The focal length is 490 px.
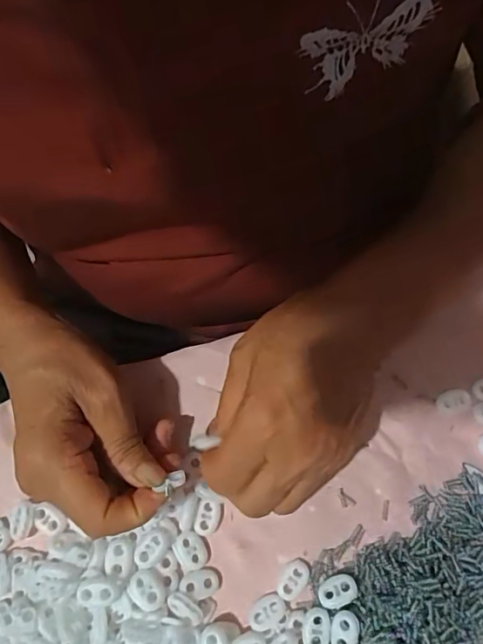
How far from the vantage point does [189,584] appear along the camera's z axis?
11.01 inches

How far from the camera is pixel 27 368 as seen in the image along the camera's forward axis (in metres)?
0.264

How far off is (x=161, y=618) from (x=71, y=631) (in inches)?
1.88

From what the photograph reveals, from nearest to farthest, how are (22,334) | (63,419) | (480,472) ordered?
(63,419)
(22,334)
(480,472)

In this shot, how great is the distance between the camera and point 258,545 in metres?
0.289

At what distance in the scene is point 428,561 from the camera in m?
0.276

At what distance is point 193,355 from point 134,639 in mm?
165

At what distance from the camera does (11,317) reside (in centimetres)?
28.0

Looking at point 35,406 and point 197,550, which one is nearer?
point 35,406

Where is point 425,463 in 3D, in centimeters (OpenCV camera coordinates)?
(11.7, 9.0, 30.5)

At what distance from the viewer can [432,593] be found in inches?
10.37

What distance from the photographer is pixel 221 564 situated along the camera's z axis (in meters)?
0.286

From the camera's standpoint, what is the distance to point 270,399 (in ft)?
0.755

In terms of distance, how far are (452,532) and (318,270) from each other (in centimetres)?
18.0

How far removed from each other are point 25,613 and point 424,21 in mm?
347

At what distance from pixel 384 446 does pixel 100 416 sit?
17.5cm

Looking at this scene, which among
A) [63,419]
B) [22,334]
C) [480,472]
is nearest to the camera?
[63,419]

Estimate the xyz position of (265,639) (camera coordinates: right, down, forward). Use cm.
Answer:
(1.3, 17.7, 26.7)

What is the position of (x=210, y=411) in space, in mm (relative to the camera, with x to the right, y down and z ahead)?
(-20, 58, 315)

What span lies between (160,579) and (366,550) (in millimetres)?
122

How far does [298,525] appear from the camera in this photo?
29.6 cm

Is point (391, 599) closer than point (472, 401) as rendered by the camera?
Yes

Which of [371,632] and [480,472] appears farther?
[480,472]
